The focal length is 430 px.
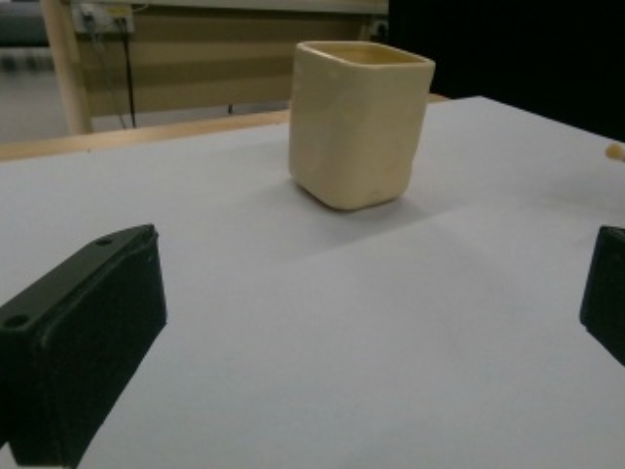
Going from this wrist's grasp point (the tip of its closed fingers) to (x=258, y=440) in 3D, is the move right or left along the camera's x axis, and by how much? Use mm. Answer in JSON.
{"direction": "left", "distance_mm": 36}

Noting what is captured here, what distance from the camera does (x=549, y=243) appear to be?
32.0 cm

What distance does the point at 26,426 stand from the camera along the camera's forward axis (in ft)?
0.20

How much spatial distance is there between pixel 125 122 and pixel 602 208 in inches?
60.69

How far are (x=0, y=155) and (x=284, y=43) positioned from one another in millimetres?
1523

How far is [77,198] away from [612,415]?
1.178 feet

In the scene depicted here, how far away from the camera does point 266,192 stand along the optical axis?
1.160 feet

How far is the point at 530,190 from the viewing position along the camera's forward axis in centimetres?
39.8

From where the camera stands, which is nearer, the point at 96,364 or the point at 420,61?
the point at 96,364

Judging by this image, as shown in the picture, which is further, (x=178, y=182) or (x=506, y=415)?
(x=178, y=182)

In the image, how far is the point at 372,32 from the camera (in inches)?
74.86

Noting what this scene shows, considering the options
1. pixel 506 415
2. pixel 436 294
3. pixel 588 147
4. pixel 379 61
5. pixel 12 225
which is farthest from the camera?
pixel 588 147

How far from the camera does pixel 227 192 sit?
1.143 ft

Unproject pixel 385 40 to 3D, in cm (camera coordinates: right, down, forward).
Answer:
(33.7, -88.9, 192.3)

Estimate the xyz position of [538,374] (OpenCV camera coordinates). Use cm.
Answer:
(11.5, 7.1, 21.1)

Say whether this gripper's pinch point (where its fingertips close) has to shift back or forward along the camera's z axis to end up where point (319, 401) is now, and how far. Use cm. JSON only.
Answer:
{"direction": "forward", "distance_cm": 7.9}

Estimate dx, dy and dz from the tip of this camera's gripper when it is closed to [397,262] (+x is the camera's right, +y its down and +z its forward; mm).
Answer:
(43, 17, 173)

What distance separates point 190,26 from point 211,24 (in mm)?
80

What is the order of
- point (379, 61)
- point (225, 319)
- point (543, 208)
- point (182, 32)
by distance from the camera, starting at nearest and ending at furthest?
point (225, 319) → point (379, 61) → point (543, 208) → point (182, 32)

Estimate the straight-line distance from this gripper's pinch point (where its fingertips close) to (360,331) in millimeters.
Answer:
129

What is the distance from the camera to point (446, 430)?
0.596 feet

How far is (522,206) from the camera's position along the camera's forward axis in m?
0.37

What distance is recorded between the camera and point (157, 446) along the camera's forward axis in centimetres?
16.8

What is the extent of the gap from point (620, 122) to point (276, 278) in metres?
1.23

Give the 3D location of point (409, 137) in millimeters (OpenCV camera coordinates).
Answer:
(73, -72, 315)

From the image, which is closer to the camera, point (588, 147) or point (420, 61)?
point (420, 61)

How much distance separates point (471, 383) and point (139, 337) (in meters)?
0.17
